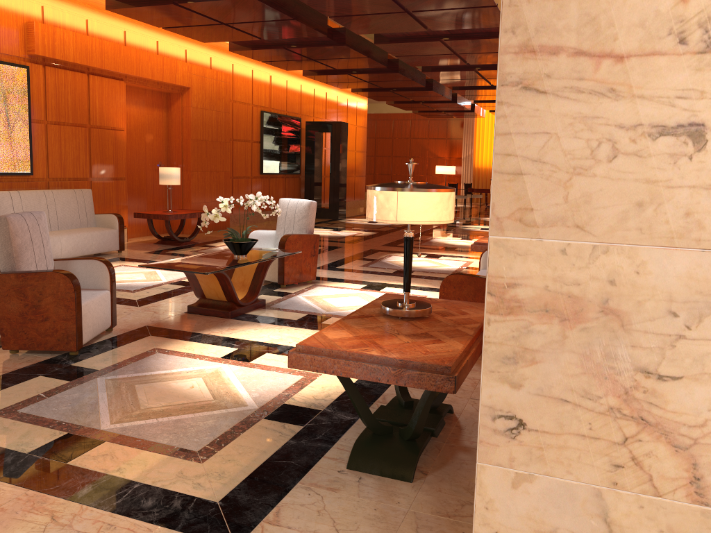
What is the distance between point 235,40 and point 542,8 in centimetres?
892

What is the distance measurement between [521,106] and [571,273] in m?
0.42

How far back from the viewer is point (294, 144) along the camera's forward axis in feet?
51.2

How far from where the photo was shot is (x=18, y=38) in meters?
8.11

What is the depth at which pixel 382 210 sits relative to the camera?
2981 mm

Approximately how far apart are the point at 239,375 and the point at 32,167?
5994 millimetres

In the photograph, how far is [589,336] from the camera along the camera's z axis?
4.85ft

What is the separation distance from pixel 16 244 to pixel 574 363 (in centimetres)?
403

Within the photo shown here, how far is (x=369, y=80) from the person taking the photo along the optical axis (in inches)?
536

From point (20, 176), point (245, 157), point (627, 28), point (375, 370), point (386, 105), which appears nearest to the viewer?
point (627, 28)

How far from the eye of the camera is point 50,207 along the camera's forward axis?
8346mm

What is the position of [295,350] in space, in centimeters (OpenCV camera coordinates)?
(-26, 46, 264)

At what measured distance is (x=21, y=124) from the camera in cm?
818

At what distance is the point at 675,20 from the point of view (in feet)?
4.42

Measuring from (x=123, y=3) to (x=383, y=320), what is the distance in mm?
6591

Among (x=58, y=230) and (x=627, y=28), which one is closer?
(x=627, y=28)

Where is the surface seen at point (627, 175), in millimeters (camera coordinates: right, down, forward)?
(624, -153, 1413)

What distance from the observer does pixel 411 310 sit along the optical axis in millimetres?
3079

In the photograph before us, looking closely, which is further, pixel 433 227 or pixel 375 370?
pixel 433 227

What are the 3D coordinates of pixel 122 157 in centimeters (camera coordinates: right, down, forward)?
(-380, -138, 1004)

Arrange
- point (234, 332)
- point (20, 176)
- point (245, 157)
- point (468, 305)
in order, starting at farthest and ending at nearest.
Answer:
point (245, 157) → point (20, 176) → point (234, 332) → point (468, 305)

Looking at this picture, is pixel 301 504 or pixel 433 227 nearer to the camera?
pixel 301 504

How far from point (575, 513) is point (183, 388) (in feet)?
8.94
